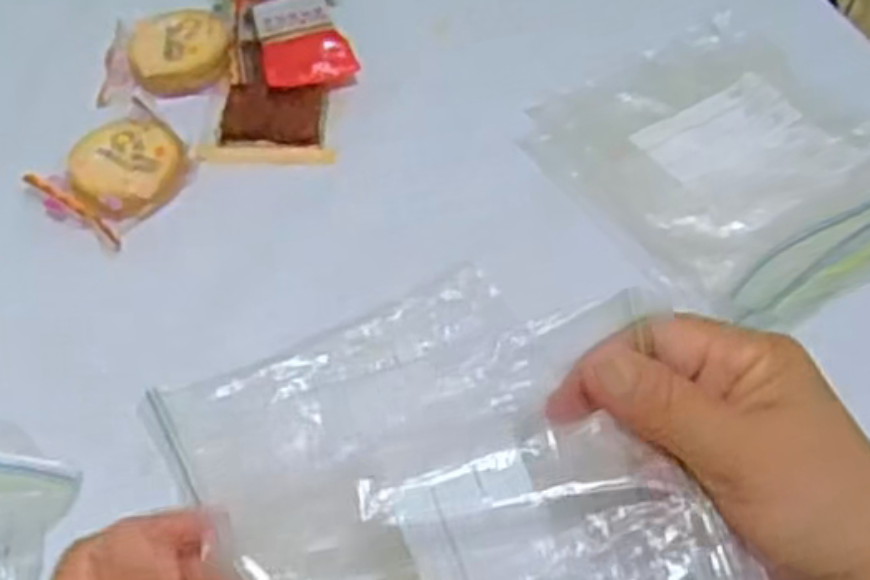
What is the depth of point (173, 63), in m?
0.541
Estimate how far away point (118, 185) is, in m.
0.494
